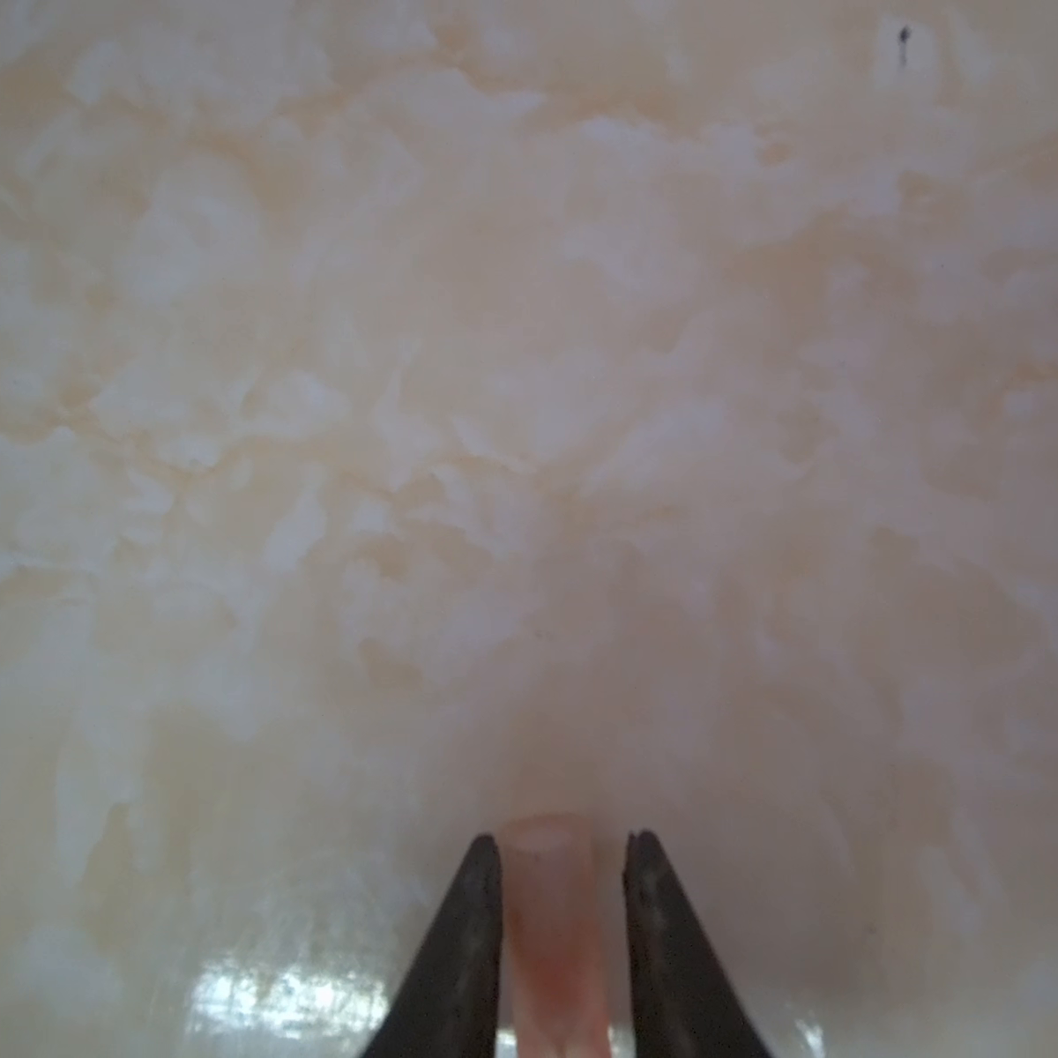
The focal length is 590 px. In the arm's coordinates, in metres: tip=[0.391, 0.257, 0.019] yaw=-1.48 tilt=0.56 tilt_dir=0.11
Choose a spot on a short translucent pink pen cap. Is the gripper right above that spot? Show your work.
Short translucent pink pen cap: at (553, 924)
Spot straight below the gripper: (554, 849)
Offset right in the picture ≈ 0.000 m
Offset up in the picture ≈ -0.011 m
Picture right, in the arm's axes = (cos(yaw), sin(yaw)) = (cos(-1.48), sin(-1.48)) = (0.091, -0.996)
Picture up, in the arm's axes = (-sin(yaw), cos(yaw)) = (0.996, 0.091)
Move = offset right × picture right + offset up × picture up = 0.000 × (0.091, -0.996) + (-0.011) × (0.996, 0.091) = (-0.011, -0.001) m
Target = tip + move = (0.391, 0.257) + (-0.011, -0.001) = (0.380, 0.256) m
Distance to move = √((-0.011)² + (-0.001)²) = 0.011 m
Lined up (within 0.02 m)? 0.011 < 0.02, so yes
